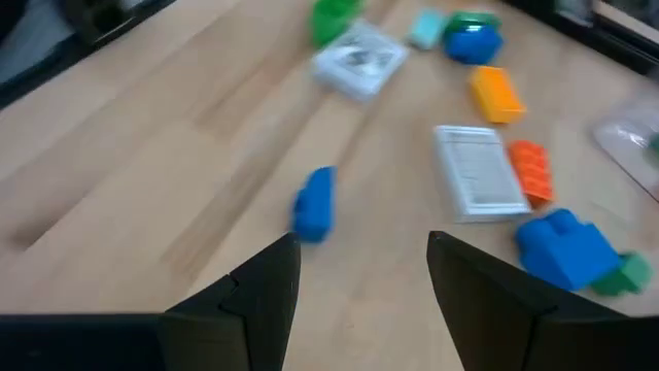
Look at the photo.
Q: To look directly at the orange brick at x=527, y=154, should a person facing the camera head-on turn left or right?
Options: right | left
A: left
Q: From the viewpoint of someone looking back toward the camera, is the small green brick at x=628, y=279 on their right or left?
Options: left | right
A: left
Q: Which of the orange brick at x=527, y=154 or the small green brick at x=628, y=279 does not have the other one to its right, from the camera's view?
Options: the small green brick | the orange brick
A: the small green brick
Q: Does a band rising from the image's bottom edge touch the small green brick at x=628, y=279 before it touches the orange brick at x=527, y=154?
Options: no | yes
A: yes
